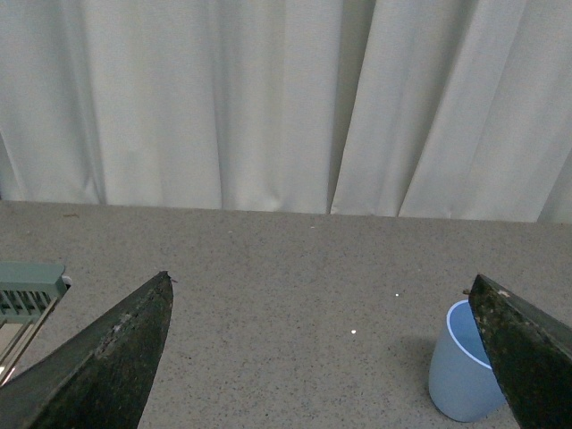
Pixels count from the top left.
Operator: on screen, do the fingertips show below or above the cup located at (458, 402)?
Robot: above
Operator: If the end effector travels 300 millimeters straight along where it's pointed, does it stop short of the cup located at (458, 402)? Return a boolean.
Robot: false
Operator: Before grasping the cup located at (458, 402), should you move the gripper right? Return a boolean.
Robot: true
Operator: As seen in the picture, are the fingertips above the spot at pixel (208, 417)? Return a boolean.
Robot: true
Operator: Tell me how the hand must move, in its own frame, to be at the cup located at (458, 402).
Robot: right: 150 millimeters; down: 245 millimeters; forward: 121 millimeters
